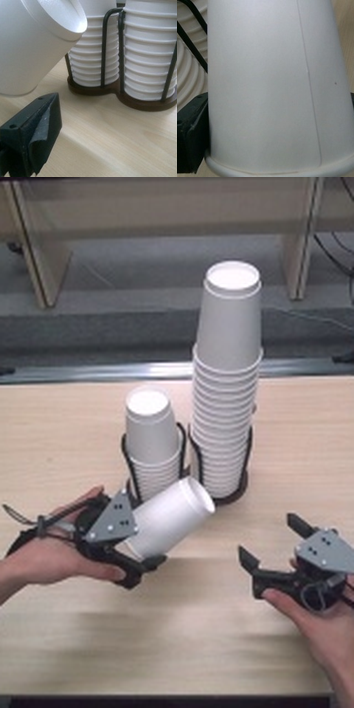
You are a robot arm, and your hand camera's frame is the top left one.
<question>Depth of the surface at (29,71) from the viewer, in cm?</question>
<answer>The camera is 16 cm from the surface at (29,71).</answer>
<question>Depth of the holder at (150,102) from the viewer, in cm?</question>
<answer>The camera is 22 cm from the holder at (150,102).</answer>
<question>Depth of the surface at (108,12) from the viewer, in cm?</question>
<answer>The camera is 21 cm from the surface at (108,12).</answer>
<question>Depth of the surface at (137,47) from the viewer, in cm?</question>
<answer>The camera is 19 cm from the surface at (137,47).</answer>
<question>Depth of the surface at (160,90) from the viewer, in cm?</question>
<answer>The camera is 21 cm from the surface at (160,90).</answer>
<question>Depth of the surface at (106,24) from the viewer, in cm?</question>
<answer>The camera is 22 cm from the surface at (106,24).</answer>
